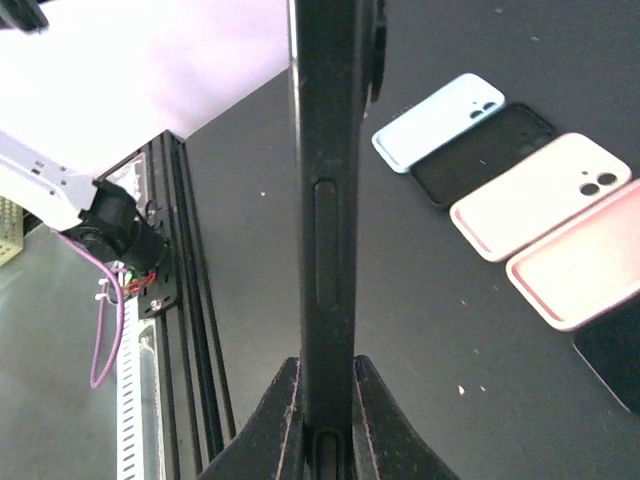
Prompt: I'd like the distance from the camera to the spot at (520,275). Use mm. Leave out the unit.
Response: 356

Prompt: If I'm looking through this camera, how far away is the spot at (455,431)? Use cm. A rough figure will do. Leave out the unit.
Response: 33

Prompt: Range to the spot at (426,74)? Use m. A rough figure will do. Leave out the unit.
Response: 0.54

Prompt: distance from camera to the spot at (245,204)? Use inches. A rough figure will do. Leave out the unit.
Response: 23

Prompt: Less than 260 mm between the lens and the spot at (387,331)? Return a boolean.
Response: false

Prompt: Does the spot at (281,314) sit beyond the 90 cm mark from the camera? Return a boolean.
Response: false

